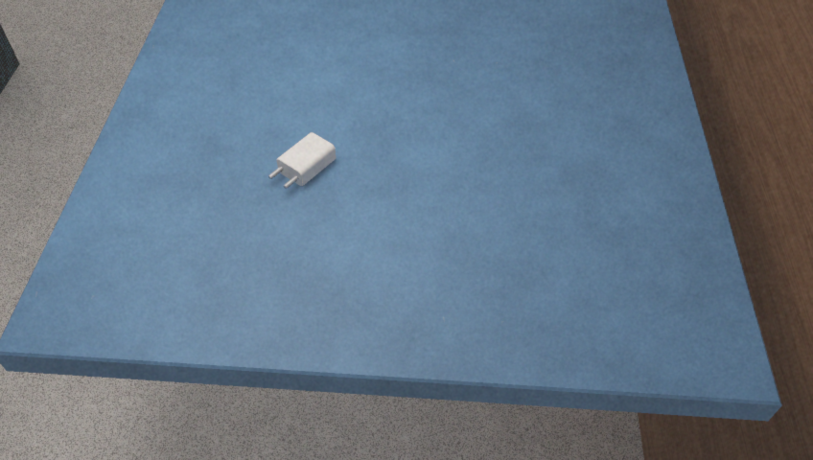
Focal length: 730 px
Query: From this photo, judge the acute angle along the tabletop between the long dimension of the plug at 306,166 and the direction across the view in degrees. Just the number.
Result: 52
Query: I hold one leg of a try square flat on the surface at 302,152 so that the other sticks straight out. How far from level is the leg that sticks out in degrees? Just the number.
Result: 90
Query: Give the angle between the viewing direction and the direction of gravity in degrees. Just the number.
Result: 40
